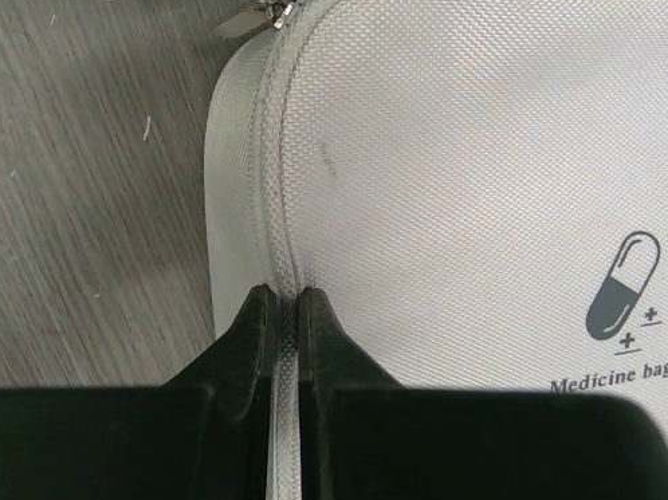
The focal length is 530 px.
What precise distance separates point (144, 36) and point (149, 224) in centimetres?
7.2

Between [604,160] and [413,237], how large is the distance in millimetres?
70

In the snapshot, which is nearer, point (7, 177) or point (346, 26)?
point (346, 26)

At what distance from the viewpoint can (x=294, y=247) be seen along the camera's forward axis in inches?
5.47

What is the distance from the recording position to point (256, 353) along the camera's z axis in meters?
0.096

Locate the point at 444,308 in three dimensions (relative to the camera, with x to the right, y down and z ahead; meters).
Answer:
(0.034, 0.018, 0.165)

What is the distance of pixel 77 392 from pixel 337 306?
119mm

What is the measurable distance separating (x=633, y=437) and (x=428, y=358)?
135mm

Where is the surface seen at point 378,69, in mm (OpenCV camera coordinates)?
(11, -47, 136)

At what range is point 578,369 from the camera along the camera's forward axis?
191 mm

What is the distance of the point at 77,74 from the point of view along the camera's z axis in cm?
18.4

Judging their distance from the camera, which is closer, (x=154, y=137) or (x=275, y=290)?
(x=275, y=290)

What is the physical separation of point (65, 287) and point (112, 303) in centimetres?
1.9

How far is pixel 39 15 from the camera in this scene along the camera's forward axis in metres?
0.175

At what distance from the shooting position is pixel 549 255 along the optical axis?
0.571 feet

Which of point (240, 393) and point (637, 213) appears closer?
point (240, 393)

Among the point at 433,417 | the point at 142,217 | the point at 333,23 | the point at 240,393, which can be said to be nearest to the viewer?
the point at 433,417

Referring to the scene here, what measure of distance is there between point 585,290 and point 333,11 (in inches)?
4.89

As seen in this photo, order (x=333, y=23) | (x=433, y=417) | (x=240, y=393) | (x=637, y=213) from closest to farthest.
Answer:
(x=433, y=417), (x=240, y=393), (x=333, y=23), (x=637, y=213)

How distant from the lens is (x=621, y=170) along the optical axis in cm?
17.6

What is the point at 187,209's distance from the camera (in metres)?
0.213

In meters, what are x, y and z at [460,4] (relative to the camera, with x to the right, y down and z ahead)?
(0.033, -0.064, 0.138)

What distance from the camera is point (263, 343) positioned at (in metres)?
0.102
